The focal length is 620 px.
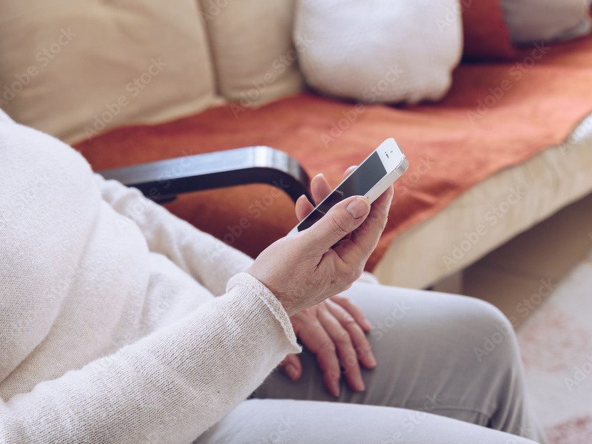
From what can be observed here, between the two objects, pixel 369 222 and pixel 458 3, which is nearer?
pixel 369 222

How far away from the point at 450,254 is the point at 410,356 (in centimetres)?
47

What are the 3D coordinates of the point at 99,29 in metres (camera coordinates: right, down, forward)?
(-0.44, -0.43, 1.38)

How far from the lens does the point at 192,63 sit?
5.20 ft

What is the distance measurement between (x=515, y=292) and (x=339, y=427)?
1065 millimetres

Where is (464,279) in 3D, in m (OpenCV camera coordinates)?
(0.46, 0.15, 1.66)

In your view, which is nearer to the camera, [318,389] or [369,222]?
[369,222]

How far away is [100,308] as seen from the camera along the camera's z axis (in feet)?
2.16

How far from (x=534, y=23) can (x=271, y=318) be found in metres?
1.84

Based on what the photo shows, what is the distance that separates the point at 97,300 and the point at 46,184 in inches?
5.7

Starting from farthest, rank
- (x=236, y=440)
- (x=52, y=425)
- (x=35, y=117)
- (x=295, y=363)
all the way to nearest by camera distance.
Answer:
1. (x=35, y=117)
2. (x=295, y=363)
3. (x=236, y=440)
4. (x=52, y=425)

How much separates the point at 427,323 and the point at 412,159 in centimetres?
51

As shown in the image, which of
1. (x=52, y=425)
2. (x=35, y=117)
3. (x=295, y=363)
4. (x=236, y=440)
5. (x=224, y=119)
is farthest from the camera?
(x=224, y=119)

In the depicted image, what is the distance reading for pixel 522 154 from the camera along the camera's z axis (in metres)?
1.32

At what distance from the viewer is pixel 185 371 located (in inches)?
22.5

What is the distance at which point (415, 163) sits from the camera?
1.24 meters

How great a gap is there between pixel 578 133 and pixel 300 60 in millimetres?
778

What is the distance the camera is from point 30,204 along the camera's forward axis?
65 centimetres

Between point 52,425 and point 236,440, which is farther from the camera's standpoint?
point 236,440

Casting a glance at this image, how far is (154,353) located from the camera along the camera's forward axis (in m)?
0.58

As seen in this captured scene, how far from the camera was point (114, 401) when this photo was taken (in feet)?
1.80

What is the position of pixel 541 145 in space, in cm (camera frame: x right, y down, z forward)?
(55, -17, 136)

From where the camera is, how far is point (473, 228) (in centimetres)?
124
